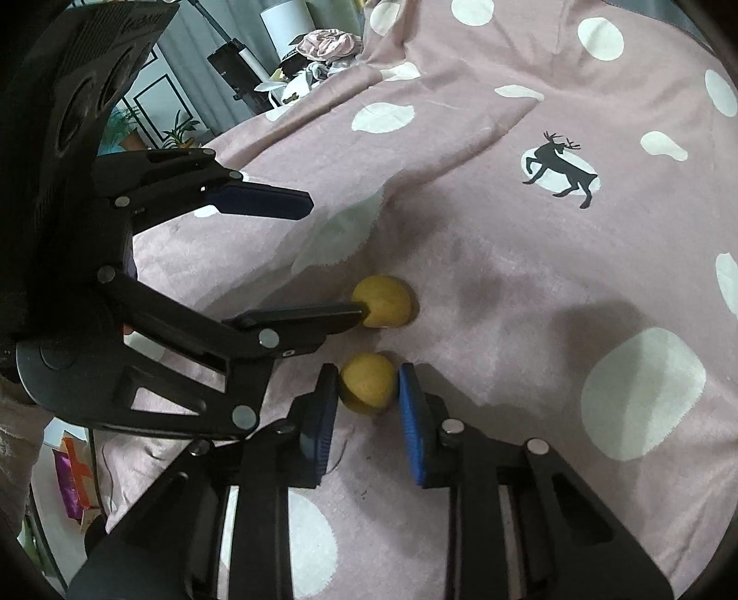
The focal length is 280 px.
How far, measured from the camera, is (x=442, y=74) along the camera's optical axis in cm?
28.7

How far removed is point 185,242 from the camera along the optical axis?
23.2cm

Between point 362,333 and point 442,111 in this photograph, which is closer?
point 362,333

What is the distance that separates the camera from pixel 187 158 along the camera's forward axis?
110 mm

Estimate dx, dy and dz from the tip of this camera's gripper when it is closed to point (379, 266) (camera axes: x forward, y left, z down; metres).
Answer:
(0.014, -0.003, -0.054)

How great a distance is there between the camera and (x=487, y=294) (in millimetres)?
121

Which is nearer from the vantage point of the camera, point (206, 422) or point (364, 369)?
point (206, 422)

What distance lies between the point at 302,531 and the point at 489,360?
0.120 metres

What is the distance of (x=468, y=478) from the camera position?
55mm

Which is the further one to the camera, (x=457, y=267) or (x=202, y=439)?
(x=457, y=267)

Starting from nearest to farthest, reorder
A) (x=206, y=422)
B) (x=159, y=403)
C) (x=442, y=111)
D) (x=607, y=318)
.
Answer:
(x=206, y=422) < (x=607, y=318) < (x=159, y=403) < (x=442, y=111)

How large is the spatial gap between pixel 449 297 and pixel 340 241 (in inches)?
2.38

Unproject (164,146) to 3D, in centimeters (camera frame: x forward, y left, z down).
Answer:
(146.9, 156.0, -117.4)

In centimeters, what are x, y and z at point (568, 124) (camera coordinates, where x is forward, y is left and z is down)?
(19.8, -20.7, -18.6)

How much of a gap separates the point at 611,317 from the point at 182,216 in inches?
14.50

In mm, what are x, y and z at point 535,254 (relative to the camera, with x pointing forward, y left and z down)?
(112, -75, -21)

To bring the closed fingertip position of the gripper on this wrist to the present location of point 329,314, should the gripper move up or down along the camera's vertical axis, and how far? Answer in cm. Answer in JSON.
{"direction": "up", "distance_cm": 3.1}

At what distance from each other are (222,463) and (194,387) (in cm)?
2.3

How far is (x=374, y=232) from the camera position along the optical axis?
14.1cm

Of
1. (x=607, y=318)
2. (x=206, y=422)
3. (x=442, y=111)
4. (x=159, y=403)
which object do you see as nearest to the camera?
(x=206, y=422)

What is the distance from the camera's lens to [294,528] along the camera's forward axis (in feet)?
0.322

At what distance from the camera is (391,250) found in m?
0.142

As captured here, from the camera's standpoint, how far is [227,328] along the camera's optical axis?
0.263ft

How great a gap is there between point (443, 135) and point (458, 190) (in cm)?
9.1

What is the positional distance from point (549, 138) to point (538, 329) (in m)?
0.202

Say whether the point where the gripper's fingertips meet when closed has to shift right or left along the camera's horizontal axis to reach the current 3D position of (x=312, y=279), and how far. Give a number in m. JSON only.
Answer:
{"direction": "left", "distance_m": 0.029}

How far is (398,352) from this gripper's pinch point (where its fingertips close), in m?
0.018
